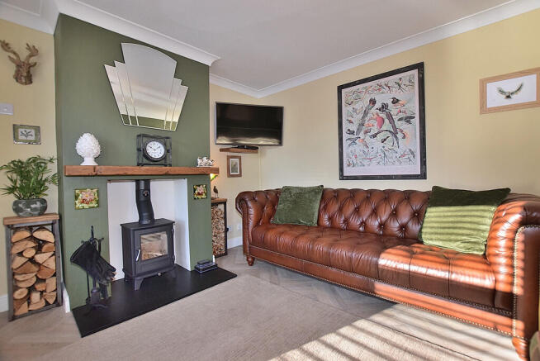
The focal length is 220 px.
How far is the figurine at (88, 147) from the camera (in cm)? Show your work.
Edges: (88, 132), (88, 165)
Real span ≈ 25.9 cm
Apparent span = 165 - 132 = 33 px
Depth = focal length × real span / apparent span = 220 × 25.9 / 33 = 172.7 cm
